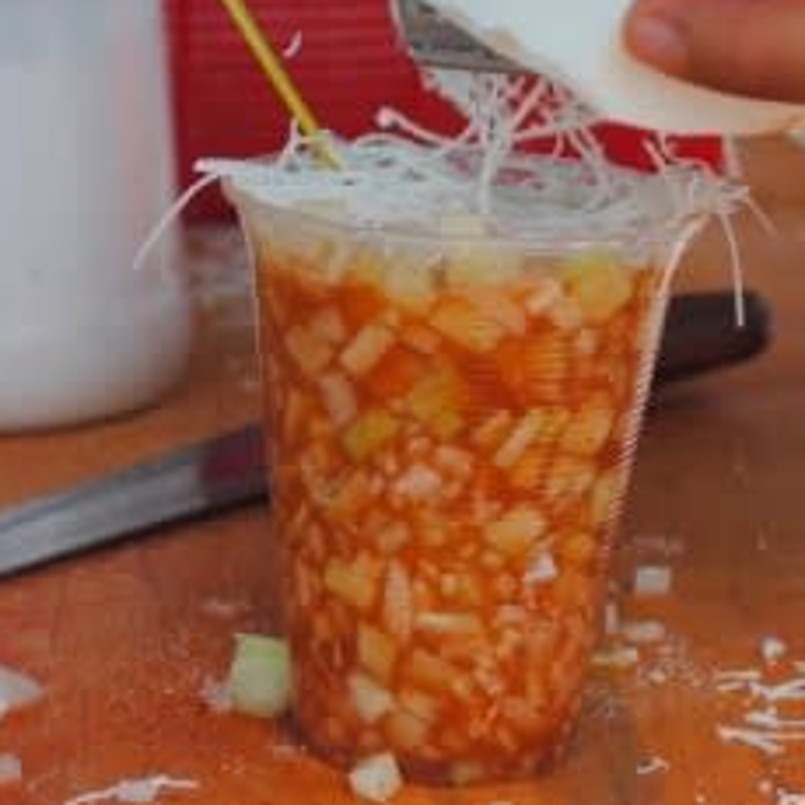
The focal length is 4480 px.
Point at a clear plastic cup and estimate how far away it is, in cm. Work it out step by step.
Pixel: (446, 477)
Edge pixels: (439, 778), (453, 225)
Span in the image = √((453 − 439)² + (778 − 225)²) = 553 px
Physical span ≈ 13.3 cm
Distance from the camera = focal length × physical span / span in the image = 4480 × 13.3 / 553 = 107.7 cm
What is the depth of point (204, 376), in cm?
137.6
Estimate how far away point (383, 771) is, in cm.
108.7
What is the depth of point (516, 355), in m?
1.059
